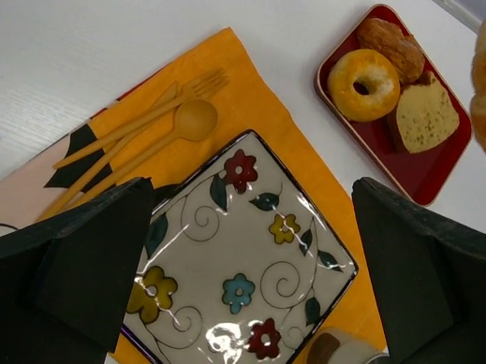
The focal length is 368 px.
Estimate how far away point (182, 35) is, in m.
0.373
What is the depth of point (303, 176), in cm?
41.0
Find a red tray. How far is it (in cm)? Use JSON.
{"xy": [433, 182], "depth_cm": 49.2}
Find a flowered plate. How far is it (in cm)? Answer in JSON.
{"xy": [236, 238], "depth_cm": 37.0}
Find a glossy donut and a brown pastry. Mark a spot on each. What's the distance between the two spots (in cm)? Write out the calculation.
Glossy donut: at (364, 84), depth: about 43.9 cm
Brown pastry: at (392, 48), depth: about 45.5 cm
Offset in the image plane: about 6.2 cm
Depth offset = 45.5 - 43.9 = 1.6 cm
Total distance = sqrt(offset in the image plane^2 + depth offset^2) = sqrt(6.2^2 + 1.6^2) = 6.4 cm
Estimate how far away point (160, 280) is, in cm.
33.5
